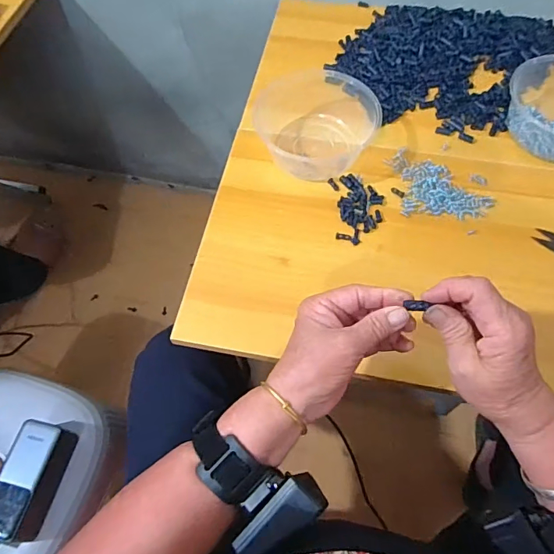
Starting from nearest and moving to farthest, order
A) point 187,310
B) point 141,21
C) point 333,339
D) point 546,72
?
point 333,339 < point 187,310 < point 546,72 < point 141,21

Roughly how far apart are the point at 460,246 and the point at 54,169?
3.603 feet

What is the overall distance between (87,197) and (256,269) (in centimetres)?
86.6

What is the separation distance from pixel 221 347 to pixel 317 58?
1.434 ft

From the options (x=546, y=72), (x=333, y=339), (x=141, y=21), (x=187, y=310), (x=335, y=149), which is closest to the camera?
(x=333, y=339)

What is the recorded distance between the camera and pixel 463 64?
0.60 metres

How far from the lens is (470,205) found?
0.49 metres

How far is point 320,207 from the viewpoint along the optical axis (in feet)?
1.64

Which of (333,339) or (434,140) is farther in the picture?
(434,140)

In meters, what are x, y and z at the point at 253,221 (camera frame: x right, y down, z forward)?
(-0.026, -0.060, 0.489)

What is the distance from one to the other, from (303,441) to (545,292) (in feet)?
2.14

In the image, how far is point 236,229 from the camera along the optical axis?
48.2 cm

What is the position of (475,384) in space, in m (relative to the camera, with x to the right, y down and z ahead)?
(0.132, 0.072, 0.289)

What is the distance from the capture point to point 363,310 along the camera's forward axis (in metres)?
0.33

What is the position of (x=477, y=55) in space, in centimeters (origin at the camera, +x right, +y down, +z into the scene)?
(27.0, -29.6, 60.6)

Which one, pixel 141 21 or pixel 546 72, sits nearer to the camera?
pixel 546 72

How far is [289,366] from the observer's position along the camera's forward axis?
1.005ft

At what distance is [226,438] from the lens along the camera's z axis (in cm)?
29.8

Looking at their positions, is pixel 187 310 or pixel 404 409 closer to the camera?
pixel 187 310

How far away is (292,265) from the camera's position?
1.525 ft

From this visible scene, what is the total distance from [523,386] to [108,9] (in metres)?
0.83

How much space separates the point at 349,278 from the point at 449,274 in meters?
0.11

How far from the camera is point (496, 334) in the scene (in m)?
0.28
